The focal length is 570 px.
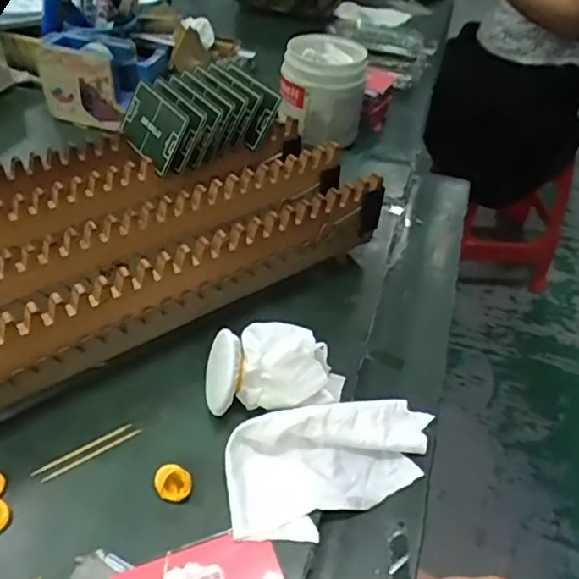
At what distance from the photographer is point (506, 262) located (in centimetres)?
152.2

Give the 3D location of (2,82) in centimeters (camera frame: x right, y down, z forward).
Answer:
(-33.5, -24.2, 66.5)

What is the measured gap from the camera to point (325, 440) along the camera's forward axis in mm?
355

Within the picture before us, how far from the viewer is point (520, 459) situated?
3.986ft

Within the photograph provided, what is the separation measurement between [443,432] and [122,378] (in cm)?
98.4

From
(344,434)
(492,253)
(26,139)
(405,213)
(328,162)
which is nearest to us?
(344,434)

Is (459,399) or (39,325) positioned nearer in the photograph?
(39,325)

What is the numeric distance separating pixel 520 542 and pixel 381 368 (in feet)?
2.841

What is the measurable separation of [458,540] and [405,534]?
0.838 m

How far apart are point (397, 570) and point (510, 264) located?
4.393 feet

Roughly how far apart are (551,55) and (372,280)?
0.827 m

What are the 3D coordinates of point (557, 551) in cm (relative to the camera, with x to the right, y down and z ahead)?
(50.5, 49.4, 107.5)

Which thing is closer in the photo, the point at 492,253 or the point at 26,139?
the point at 26,139

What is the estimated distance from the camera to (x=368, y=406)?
0.381 m

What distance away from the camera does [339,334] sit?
43.9cm

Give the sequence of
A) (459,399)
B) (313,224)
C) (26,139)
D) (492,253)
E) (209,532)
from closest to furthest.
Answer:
(209,532) < (313,224) < (26,139) < (459,399) < (492,253)

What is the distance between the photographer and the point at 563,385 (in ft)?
4.438

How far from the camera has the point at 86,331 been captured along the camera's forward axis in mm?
355

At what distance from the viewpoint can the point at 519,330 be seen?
1.464m

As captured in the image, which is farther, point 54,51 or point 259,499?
point 54,51

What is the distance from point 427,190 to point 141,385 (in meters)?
0.355

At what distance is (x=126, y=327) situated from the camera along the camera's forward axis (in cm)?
37.3

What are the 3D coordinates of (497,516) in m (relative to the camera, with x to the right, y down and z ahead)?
(0.408, 0.447, 1.120)
